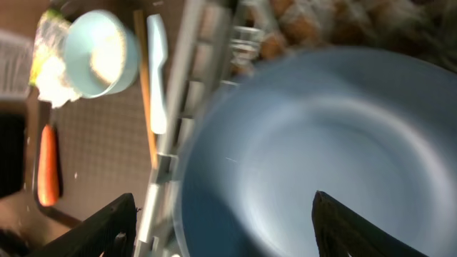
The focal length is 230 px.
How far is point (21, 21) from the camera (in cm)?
45.3
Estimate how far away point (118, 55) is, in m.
0.347
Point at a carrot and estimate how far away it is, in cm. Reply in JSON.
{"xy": [48, 178], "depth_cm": 40.6}
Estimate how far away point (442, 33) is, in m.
0.212
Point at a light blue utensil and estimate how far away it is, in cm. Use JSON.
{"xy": [96, 26], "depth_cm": 33.5}
